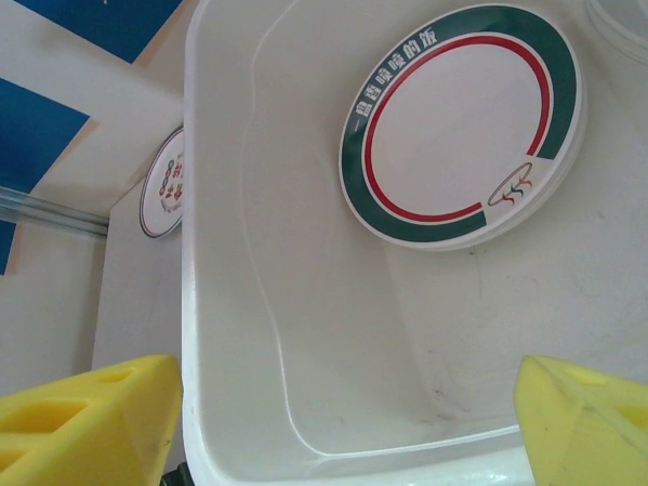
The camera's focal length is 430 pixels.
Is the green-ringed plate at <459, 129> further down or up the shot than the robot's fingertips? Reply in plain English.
The green-ringed plate at <459, 129> is further up in the shot.
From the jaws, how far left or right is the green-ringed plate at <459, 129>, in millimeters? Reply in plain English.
The left-right offset of the green-ringed plate at <459, 129> with respect to the end effector is 79 millimeters to the right.
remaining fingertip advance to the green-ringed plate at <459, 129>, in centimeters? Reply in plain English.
The axial distance from the jaws to the green-ringed plate at <459, 129> is 23.5 centimeters.
